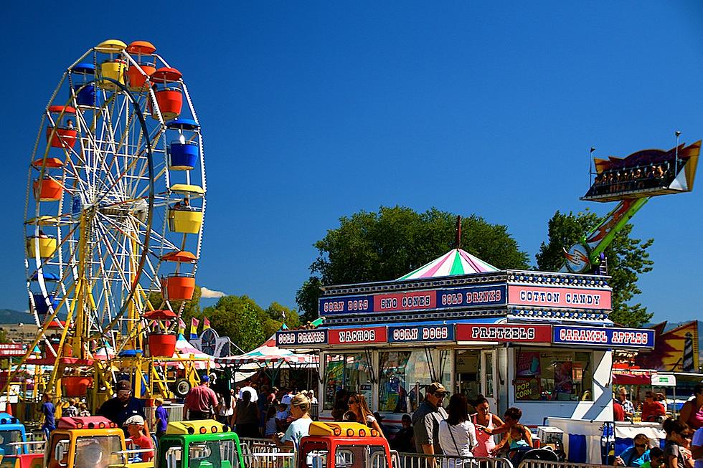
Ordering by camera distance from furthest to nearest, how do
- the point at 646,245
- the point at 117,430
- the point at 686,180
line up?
the point at 646,245, the point at 686,180, the point at 117,430

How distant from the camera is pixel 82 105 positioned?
31.4 metres

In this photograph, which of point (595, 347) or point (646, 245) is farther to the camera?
point (646, 245)

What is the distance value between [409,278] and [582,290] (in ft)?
13.1

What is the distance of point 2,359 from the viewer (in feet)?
129

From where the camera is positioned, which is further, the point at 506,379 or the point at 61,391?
the point at 61,391

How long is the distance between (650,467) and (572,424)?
284 cm

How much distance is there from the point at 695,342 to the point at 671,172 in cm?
818

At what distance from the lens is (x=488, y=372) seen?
18.4m

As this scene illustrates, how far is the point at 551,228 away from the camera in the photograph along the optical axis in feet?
179

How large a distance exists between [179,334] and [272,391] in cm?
1681

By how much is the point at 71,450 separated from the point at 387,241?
54.8m

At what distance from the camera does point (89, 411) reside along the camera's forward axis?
2898cm

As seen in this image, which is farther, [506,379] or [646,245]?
[646,245]

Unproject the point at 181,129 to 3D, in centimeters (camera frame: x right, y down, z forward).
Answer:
(-532, -327, 3047)

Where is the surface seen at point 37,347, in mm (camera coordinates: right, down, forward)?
(-10944, 3977, 34000)

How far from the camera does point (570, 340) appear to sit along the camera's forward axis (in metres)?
17.8

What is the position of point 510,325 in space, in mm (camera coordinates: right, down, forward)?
(2872, 1647, 17625)

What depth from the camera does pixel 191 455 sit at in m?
9.13

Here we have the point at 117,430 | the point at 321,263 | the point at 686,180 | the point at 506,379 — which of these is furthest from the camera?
the point at 321,263

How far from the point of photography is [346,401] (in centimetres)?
1409

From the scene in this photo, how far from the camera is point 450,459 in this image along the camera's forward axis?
35.2 ft

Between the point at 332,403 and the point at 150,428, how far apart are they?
3.97 meters
